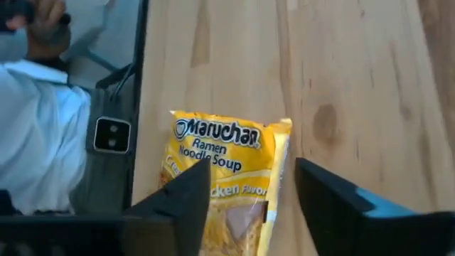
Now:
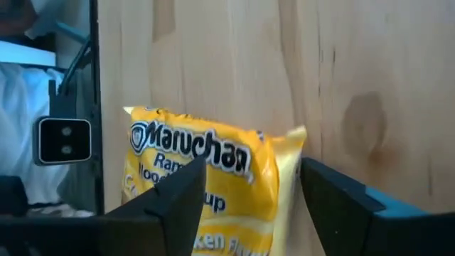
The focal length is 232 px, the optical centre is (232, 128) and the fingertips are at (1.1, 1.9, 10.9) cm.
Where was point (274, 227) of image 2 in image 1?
[271, 175]
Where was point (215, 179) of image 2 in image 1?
[236, 151]
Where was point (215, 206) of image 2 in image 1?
[234, 168]
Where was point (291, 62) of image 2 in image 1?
[285, 86]
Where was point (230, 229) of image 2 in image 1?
[243, 180]
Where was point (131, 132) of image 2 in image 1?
[176, 125]
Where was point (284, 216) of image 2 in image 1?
[277, 170]
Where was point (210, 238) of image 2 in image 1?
[229, 189]
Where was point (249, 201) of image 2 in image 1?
[257, 161]
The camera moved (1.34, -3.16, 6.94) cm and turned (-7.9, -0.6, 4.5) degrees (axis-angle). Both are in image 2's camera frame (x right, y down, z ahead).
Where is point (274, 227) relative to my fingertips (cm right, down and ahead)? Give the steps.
Match in image 1: (271, 175)
Lens distortion: small
Corrected for the turn = (271, 175) rotated by (7.9, 0.6, -4.5) degrees = (275, 139)
Parallax in y = 139 - 227 = -88 px
Pixels from centre = 139 - 128 = 11 px
Depth = (focal length * move down - pixels from centre * move ahead) / parallax = (232 * (-3.16) - 11 * 6.94) / (-88) = (-733.12 - 76.34) / (-88) = -809.46 / (-88) = 9.2 cm
Right of the camera = (x - centre x) * depth / focal length = (274 - 232) * 9.2 / 232 = 1.7 cm
Down from the camera = (y - centre y) * depth / focal length = (227 - 128) * 9.2 / 232 = 3.9 cm
From the fingertips = (right, down, depth) - fingertips = (1.7, 3.9, 9.2) - (1.1, 1.9, 10.9) = (0.6, 2.0, -1.7) cm
Between the fingers? maybe
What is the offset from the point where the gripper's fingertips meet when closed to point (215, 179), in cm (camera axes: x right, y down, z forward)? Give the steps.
Match in image 1: (236, 151)
Lens distortion: small
Corrected for the turn = (236, 151) rotated by (7.9, 0.6, -4.5) degrees = (239, 118)
Parallax in y = 118 - 179 = -61 px
Pixels from centre = 118 - 128 = -10 px
Depth = (focal length * move down - pixels from centre * move ahead) / parallax = (232 * (-3.16) - (-10) * 6.94) / (-61) = (-733.12 - (-69.4)) / (-61) = -663.72 / (-61) = 10.9 cm
Right of the camera = (x - centre x) * depth / focal length = (215 - 232) * 10.9 / 232 = -0.8 cm
Down from the camera = (y - centre y) * depth / focal length = (179 - 128) * 10.9 / 232 = 2.4 cm
From the fingertips = (right, down, depth) - fingertips = (-0.8, 2.4, 10.9) - (1.1, 1.9, 10.9) = (-1.9, 0.5, 0.0) cm
Between the fingers? yes
